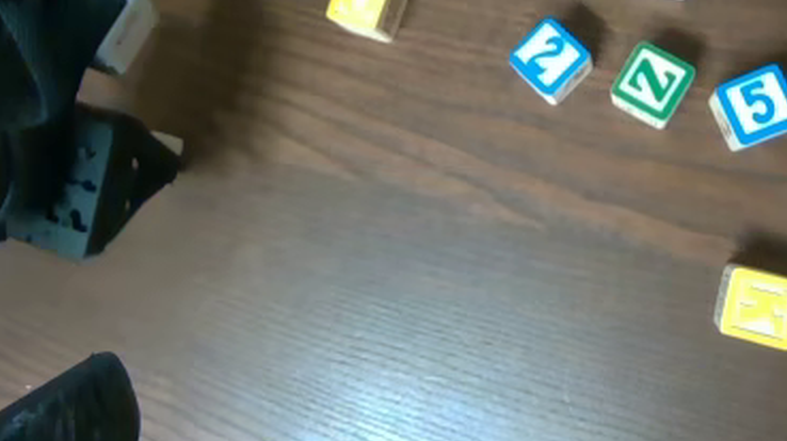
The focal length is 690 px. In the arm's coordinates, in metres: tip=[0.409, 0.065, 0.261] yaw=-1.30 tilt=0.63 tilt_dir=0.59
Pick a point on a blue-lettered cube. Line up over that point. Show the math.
Blue-lettered cube: at (549, 60)
Spot straight below the gripper: (579, 288)
Gap right in the image ≈ -0.010 m
Gap up in the image ≈ 0.110 m
Image right, in the arm's axes = (cos(yaw), sin(yaw)) = (cos(-1.30), sin(-1.30)) = (0.267, -0.964)
Image up, in the arm's axes = (-sin(yaw), cos(yaw)) = (0.964, 0.267)
Move = gap right × image right + gap up × image up = -0.010 × (0.267, -0.964) + 0.110 × (0.964, 0.267) = (0.103, 0.039) m
Goal = tip + move = (0.409, 0.065) + (0.103, 0.039) = (0.512, 0.104) m
Distance to move = √(0.103² + 0.039²) = 0.110 m
Lined up already (within 0.02 m)? 0.110 ≥ 0.02, so no
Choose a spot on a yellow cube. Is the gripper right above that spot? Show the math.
Yellow cube: at (758, 295)
Spot straight below the gripper: (579, 288)
Gap right in the image ≈ 0.080 m
Gap up in the image ≈ 0.000 m
Image right, in the arm's axes = (cos(yaw), sin(yaw)) = (cos(-1.30), sin(-1.30)) = (0.267, -0.964)
Image up, in the arm's axes = (-sin(yaw), cos(yaw)) = (0.964, 0.267)
Move = gap right × image right + gap up × image up = 0.080 × (0.267, -0.964) + 0.000 × (0.964, 0.267) = (0.021, -0.077) m
Goal = tip + move = (0.409, 0.065) + (0.021, -0.077) = (0.430, -0.012) m
Distance to move = √(0.021² + (-0.077)²) = 0.080 m
Lined up (within 0.02 m)? 0.080 ≥ 0.02, so no
